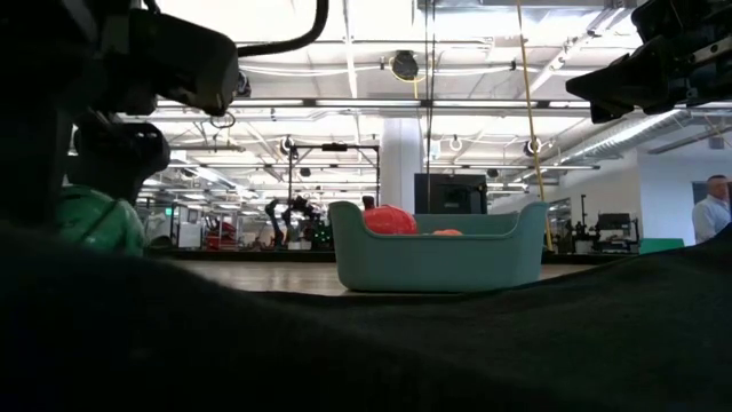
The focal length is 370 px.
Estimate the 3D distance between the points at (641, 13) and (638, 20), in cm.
0.7
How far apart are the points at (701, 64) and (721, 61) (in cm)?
1.5
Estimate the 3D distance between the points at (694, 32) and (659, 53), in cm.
4.1
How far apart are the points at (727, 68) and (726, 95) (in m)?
0.069
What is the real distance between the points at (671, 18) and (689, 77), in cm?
6.1
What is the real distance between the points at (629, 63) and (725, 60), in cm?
6.8
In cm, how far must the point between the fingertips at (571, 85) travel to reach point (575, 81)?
0.5
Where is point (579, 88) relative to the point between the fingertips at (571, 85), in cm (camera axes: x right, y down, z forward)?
0.5, 0.5, -0.5
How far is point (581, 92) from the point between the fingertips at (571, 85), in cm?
1.2
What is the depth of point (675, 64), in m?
0.335
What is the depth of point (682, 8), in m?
0.346
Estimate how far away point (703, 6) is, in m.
0.331
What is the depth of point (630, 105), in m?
0.380
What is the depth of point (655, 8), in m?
0.368
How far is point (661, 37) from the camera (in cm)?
33.7
